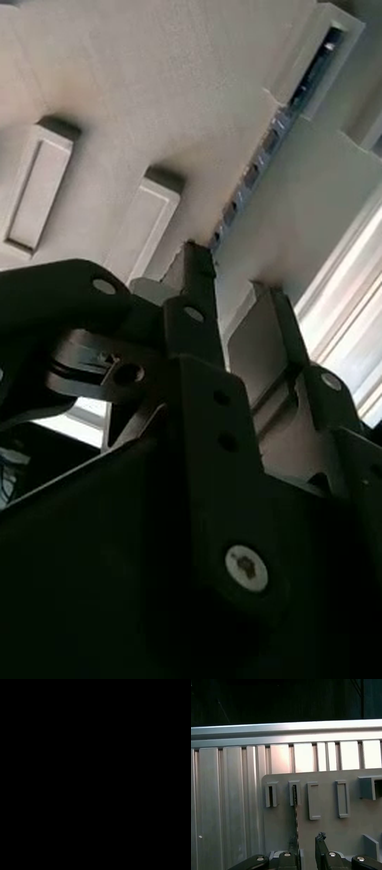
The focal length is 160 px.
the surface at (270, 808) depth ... 258 millimetres
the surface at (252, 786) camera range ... 266 millimetres
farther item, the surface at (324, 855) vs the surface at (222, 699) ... the surface at (222, 699)
